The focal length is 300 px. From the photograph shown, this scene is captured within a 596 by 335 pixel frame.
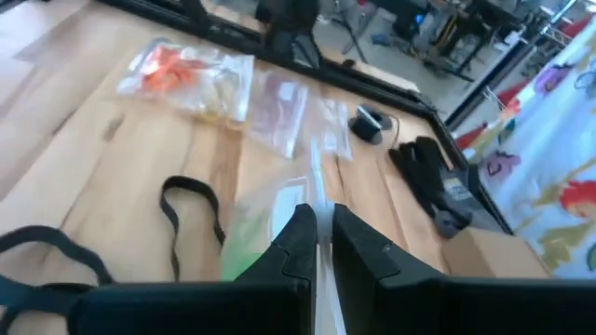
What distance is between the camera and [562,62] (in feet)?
3.940

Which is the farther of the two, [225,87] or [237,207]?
[225,87]

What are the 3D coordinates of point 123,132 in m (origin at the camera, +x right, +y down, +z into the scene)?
(-0.184, -0.037, 0.321)

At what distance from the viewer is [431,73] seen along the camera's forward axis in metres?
3.724

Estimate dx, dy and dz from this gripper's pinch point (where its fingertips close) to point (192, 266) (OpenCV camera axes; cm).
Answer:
(-9.8, 6.5, 14.4)

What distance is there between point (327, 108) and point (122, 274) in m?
0.395

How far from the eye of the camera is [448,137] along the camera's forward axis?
1.975ft

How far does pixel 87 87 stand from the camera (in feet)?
1.131

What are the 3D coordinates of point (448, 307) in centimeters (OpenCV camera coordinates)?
(2.0, 1.8, 3.8)

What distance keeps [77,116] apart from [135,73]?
0.336ft

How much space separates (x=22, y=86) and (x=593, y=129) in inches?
59.28

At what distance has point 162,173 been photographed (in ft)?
0.999

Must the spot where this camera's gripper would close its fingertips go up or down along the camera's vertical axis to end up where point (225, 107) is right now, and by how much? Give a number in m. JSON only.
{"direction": "up", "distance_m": 0.096}

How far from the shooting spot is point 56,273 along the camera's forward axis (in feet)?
0.697

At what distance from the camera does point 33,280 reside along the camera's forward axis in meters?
0.205

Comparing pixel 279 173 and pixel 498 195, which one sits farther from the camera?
pixel 498 195

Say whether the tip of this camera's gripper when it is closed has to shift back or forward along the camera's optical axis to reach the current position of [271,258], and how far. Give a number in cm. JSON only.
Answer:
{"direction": "back", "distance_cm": 4.2}

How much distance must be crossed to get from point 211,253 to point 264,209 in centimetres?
7.4

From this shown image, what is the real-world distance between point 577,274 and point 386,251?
130.6 centimetres

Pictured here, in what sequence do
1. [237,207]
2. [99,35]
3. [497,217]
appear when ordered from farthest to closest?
[497,217]
[99,35]
[237,207]

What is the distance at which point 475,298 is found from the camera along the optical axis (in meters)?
0.035

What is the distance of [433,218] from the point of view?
0.428 metres

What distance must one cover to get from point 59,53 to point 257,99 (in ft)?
0.812

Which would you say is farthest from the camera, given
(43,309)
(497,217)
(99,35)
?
(497,217)

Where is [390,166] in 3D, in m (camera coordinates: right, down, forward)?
(0.152, -0.001, 0.484)

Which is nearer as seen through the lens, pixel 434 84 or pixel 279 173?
pixel 279 173

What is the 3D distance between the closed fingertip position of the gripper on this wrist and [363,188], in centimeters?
32.1
